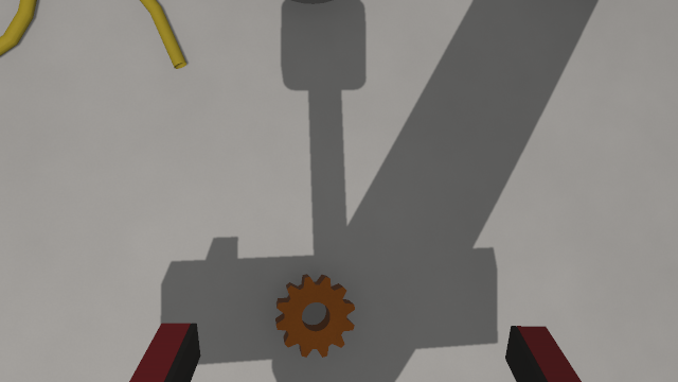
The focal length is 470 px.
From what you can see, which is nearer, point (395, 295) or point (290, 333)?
point (290, 333)

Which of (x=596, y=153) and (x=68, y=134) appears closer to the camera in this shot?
(x=68, y=134)

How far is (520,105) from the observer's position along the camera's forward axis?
0.812ft

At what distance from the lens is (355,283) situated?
226 mm

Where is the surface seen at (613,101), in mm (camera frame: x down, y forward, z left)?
(-49, 256, -149)

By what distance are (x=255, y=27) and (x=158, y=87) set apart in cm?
5.5

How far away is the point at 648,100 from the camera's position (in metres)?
0.259

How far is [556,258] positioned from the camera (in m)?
0.243

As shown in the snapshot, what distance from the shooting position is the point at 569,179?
0.813 ft

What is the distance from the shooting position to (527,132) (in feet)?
0.809

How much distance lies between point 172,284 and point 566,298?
19.4 cm

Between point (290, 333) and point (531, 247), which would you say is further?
point (531, 247)

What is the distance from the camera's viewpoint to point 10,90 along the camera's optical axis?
211 millimetres

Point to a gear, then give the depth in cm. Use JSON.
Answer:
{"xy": [322, 329], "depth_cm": 20.7}

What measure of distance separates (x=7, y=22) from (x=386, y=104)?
17.8 centimetres

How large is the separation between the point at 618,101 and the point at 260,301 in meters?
0.216

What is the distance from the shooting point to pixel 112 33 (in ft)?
0.720

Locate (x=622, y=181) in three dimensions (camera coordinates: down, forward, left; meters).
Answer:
(-0.005, 0.252, -0.152)
